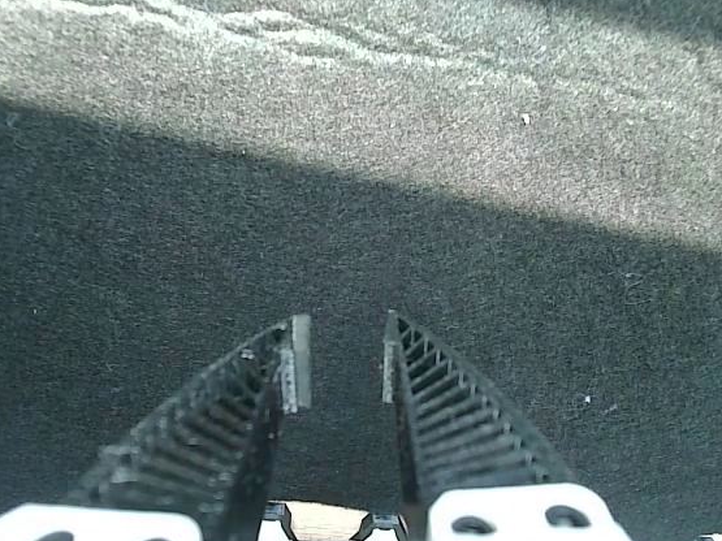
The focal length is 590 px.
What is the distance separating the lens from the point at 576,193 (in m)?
0.207

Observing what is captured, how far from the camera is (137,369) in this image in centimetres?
22.9

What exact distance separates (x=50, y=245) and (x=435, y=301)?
0.139 m

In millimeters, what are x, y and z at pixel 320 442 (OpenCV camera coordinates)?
(-17, 71, 247)

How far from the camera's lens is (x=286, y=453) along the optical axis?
0.817 ft

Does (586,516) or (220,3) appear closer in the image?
(586,516)

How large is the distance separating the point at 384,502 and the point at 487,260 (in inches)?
4.76

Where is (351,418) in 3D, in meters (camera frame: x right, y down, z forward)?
(-0.004, 0.060, 0.243)

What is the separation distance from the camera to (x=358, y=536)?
273 mm

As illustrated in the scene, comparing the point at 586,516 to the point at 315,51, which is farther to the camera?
the point at 315,51

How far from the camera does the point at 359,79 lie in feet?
0.617

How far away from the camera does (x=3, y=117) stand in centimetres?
18.9

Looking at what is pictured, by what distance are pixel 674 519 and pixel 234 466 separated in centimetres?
25.9

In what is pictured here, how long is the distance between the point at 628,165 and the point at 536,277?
5.0cm

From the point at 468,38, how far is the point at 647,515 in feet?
0.736

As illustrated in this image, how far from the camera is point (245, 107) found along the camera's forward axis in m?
0.190

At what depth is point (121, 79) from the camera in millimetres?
185

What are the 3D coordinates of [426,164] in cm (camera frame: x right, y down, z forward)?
(2.2, -3.6, 20.0)

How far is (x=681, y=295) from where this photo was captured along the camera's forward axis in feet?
0.737

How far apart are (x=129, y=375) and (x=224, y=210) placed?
0.079 meters

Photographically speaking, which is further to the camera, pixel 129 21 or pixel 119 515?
pixel 129 21
